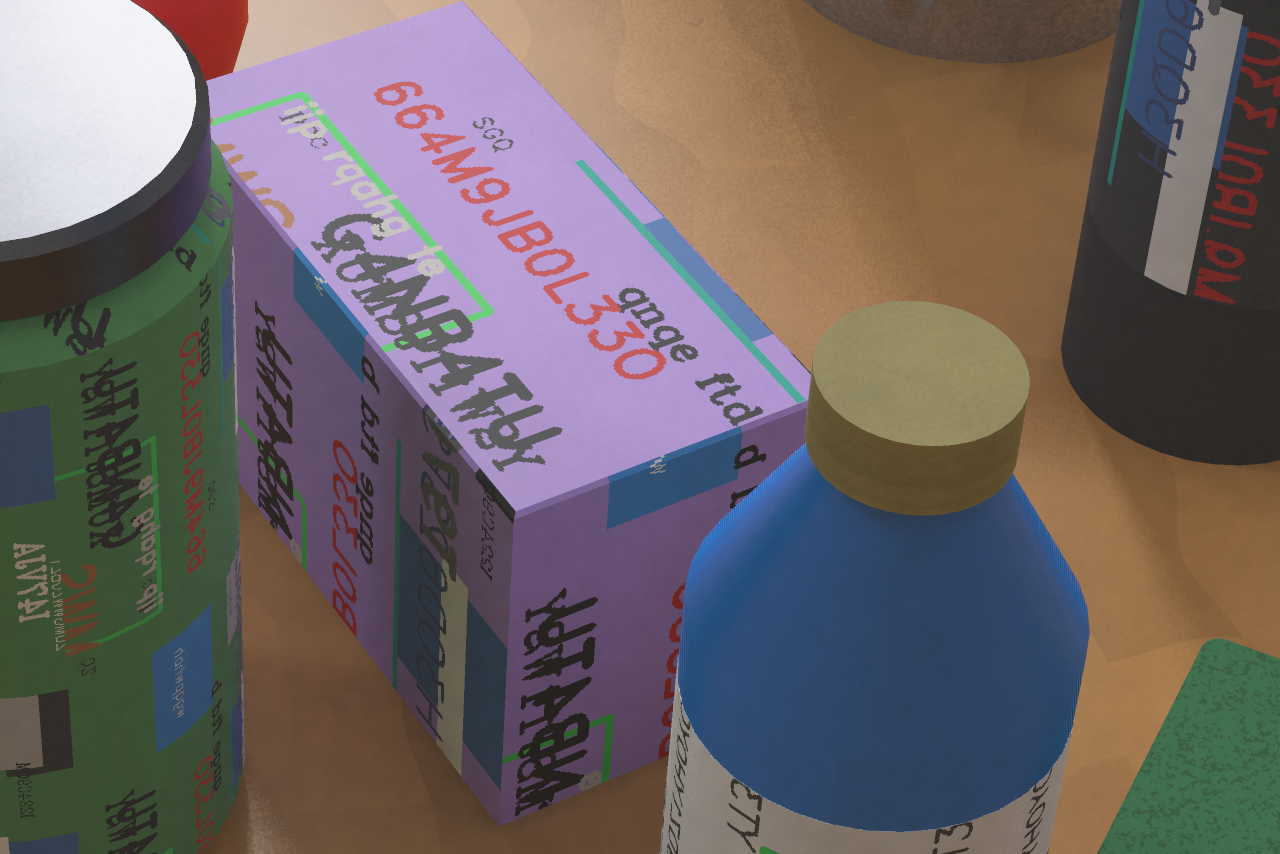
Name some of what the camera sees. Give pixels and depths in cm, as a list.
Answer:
- bottle [882, 618]: 52.1 cm

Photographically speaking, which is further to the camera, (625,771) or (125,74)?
(625,771)

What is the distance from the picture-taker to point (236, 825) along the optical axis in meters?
0.650

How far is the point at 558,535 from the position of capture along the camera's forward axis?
0.611m

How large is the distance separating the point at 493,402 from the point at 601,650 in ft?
0.158

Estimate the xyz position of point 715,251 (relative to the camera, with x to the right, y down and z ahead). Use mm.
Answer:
(16, -36, 772)

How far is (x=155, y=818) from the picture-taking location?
2.031ft

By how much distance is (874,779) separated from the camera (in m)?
0.529

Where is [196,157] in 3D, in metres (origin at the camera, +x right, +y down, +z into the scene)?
(-0.065, -0.040, 0.550)

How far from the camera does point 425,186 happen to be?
0.662 meters

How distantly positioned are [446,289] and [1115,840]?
0.480 feet

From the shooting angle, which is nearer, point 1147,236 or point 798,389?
point 798,389

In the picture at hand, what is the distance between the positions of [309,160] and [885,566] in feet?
0.607

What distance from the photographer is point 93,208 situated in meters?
0.536

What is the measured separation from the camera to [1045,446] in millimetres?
734

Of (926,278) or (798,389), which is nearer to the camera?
(798,389)

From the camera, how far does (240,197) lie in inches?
26.04
